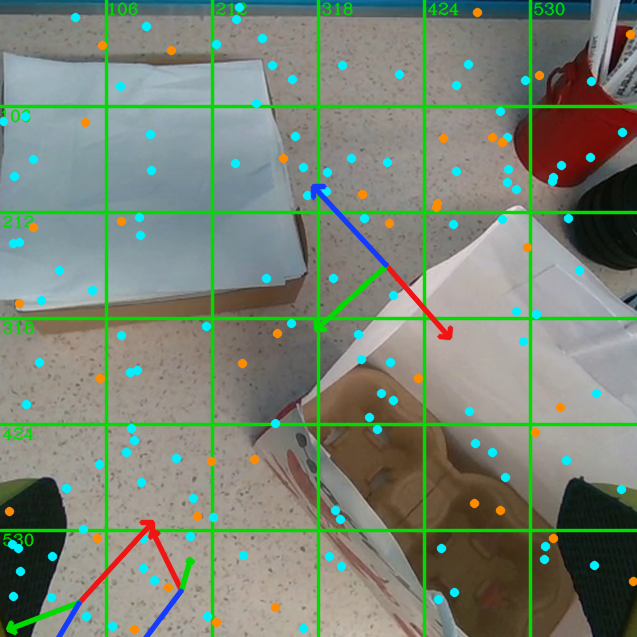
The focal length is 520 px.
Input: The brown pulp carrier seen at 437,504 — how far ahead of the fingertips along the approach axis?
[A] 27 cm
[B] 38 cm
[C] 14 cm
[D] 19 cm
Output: [D]
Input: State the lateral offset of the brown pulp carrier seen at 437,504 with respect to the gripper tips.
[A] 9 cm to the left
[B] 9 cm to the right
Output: [B]
